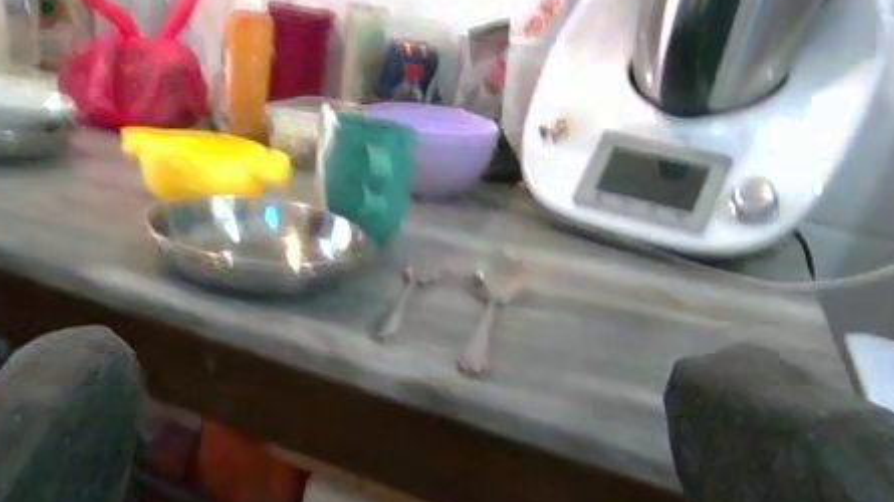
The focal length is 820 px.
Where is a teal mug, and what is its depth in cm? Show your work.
Location: (366, 153)
Endpoints: (320, 168), (413, 184)
Size in pixels = sqrt((413 - 320)^2 + (184 - 168)^2) = 94 px
Physical size: about 7.4 cm
Depth = focal length * physical size / size in pixels = 820 * 7.4 / 94 = 64.6 cm
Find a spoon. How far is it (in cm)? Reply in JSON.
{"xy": [497, 284], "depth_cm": 58.3}
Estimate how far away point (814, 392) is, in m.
0.081
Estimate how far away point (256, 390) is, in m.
0.513
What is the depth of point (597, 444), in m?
0.419
